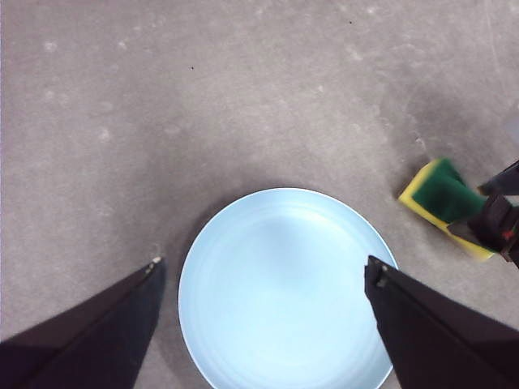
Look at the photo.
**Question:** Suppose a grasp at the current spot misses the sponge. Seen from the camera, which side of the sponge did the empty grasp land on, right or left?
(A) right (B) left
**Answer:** (B)

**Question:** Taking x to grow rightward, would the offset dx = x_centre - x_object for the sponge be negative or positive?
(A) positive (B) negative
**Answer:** (B)

